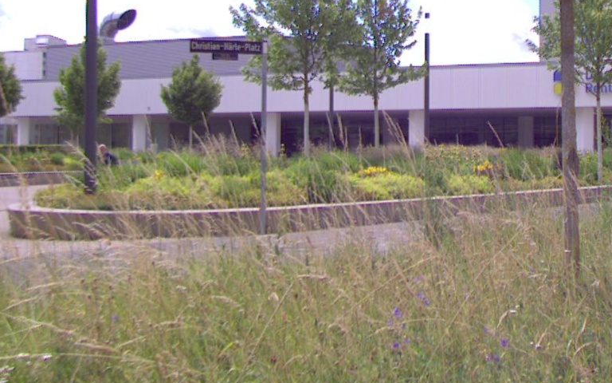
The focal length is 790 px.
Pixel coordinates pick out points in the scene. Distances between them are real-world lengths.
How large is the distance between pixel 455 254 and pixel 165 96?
1493 inches

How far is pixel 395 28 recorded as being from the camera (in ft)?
73.3

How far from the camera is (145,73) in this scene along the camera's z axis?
53432mm

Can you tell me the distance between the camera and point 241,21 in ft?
66.3

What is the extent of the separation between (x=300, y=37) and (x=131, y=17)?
169ft

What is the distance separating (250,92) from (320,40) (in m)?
29.7

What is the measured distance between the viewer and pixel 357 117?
58684mm

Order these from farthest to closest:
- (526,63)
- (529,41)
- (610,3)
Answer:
1. (526,63)
2. (529,41)
3. (610,3)

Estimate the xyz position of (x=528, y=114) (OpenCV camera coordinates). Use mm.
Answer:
(14941, -4934, 51493)

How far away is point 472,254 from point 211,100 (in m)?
36.9

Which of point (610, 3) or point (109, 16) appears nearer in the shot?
point (610, 3)

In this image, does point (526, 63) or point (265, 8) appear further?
point (526, 63)

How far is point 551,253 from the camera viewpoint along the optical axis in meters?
6.74

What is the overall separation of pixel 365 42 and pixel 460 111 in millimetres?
27549

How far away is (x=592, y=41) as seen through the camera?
20659 mm

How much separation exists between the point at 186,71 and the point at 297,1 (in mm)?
23833

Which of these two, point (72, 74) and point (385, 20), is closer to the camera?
point (385, 20)

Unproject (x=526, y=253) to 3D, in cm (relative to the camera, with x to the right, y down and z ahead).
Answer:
(188, 51, 658)

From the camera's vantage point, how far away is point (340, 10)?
2011 centimetres

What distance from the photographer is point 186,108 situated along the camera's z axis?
4329 centimetres

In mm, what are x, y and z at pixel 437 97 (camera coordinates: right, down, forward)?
(7586, -5140, 44527)

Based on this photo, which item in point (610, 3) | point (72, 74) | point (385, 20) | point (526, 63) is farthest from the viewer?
point (526, 63)

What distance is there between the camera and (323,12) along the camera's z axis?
62.5ft
